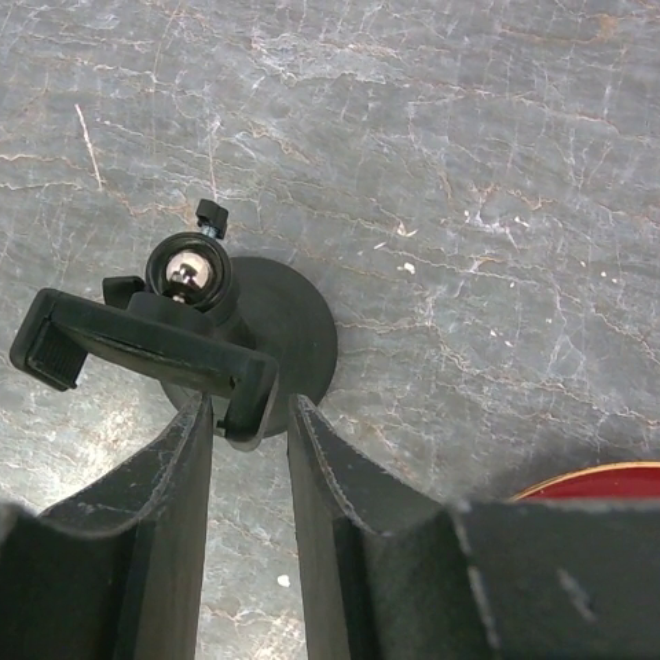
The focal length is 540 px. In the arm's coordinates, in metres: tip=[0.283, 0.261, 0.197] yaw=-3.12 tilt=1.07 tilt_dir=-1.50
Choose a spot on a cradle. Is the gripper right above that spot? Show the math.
Cradle: at (143, 344)
Where the gripper would land: (250, 406)
Error right in the image ≈ -0.030 m
Error up in the image ≈ 0.017 m
Image right, in the arm's axes = (cos(yaw), sin(yaw)) = (cos(-3.12), sin(-3.12)) = (-1.000, -0.022)
Image up, in the arm's axes = (-sin(yaw), cos(yaw)) = (0.022, -1.000)
Move = error right × image right + error up × image up = -0.030 × (-1.000, -0.022) + 0.017 × (0.022, -1.000) = (0.030, -0.016) m
New position = tip + move = (0.283, 0.261) + (0.030, -0.016) = (0.313, 0.245) m
Length of the move = √(0.030² + (-0.016)²) = 0.034 m
Lined up (within 0.02 m)? 0.034 ≥ 0.02, so no
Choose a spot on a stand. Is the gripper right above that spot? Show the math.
Stand: at (281, 330)
Where the gripper would land: (250, 406)
Error right in the image ≈ 0.002 m
Error up in the image ≈ 0.055 m
Image right, in the arm's axes = (cos(yaw), sin(yaw)) = (cos(-3.12), sin(-3.12)) = (-1.000, -0.022)
Image up, in the arm's axes = (-sin(yaw), cos(yaw)) = (0.022, -1.000)
Move = error right × image right + error up × image up = 0.002 × (-1.000, -0.022) + 0.055 × (0.022, -1.000) = (-0.001, -0.055) m
New position = tip + move = (0.283, 0.261) + (-0.001, -0.055) = (0.282, 0.206) m
Length of the move = √((-0.001)² + (-0.055)²) = 0.055 m
Lined up (within 0.02 m)? 0.055 ≥ 0.02, so no
